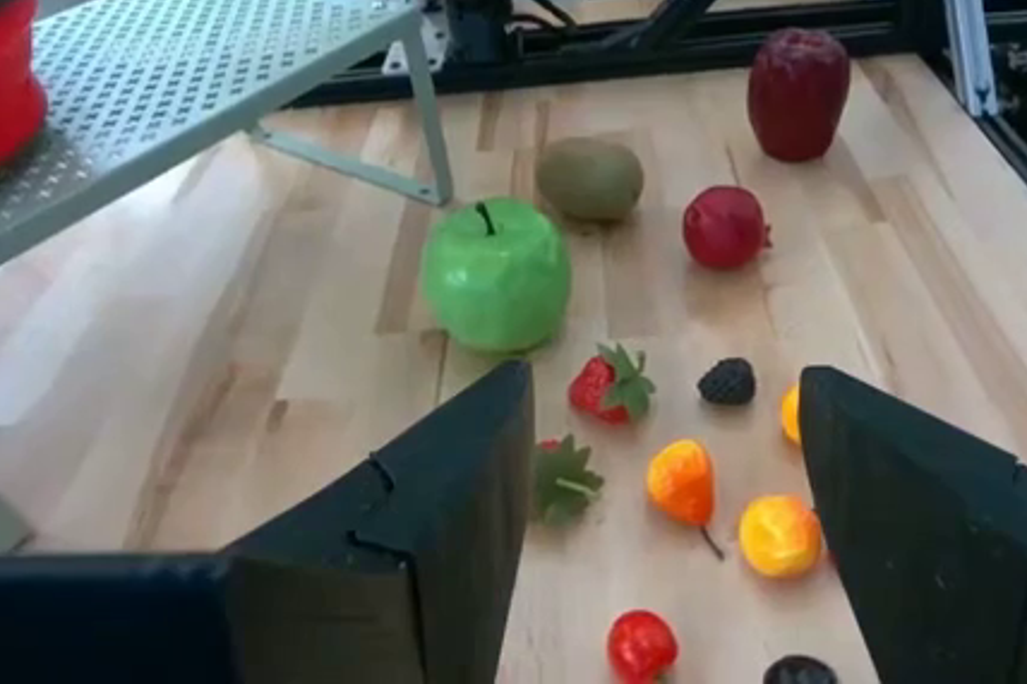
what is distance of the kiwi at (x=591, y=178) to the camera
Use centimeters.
47.3 cm
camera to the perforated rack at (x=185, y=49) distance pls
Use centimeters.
41.7 cm
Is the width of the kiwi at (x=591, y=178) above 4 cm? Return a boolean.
True
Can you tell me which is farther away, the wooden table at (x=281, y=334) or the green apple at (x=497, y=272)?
The wooden table
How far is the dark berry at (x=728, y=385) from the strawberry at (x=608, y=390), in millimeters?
57 mm
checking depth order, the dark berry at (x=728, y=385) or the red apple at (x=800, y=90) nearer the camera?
The dark berry
